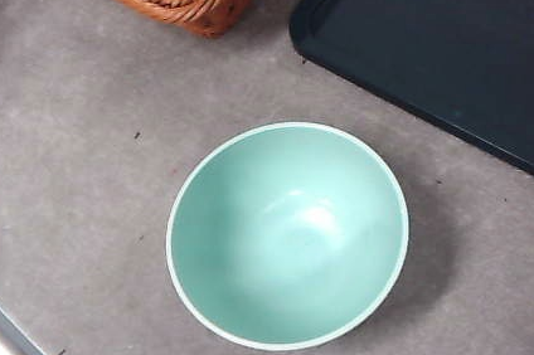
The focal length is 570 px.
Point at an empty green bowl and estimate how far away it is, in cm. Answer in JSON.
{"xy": [287, 237], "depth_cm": 33.8}
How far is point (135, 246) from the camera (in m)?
0.37
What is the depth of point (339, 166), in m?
0.31
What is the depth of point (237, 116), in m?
0.38
